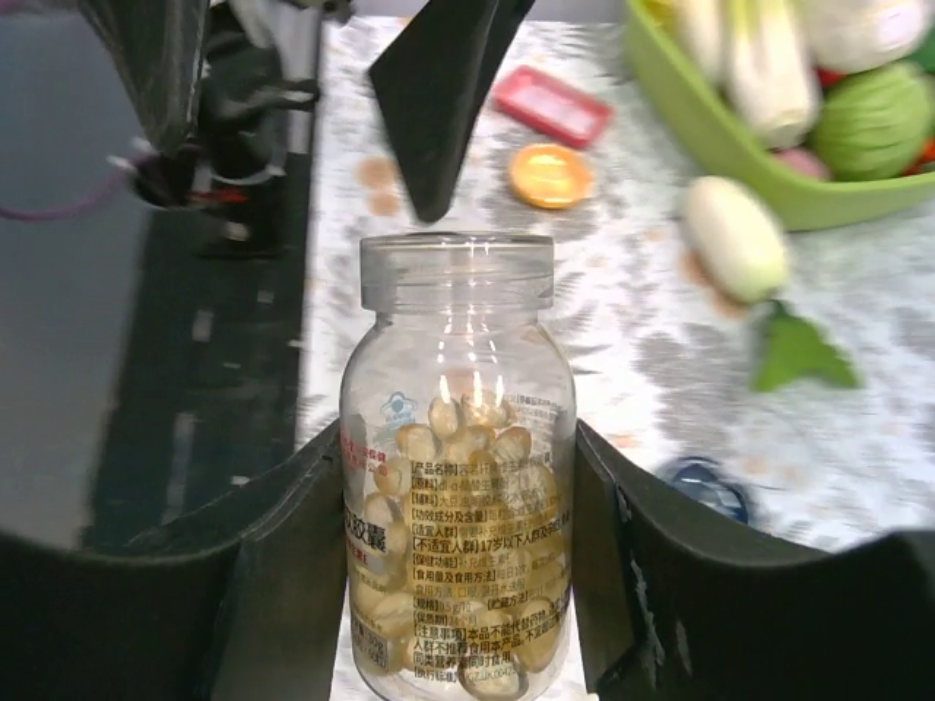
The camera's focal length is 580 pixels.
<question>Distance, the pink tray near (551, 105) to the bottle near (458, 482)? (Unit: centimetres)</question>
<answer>~56.2 cm</answer>
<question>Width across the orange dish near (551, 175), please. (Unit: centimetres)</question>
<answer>I'd say 8.0 cm.</answer>
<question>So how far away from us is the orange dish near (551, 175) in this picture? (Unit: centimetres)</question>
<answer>Roughly 52.5 cm.</answer>
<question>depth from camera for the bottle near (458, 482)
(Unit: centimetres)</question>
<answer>It's about 10.1 cm away.</answer>
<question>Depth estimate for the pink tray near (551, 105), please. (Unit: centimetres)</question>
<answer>Somewhere near 58.2 cm.</answer>
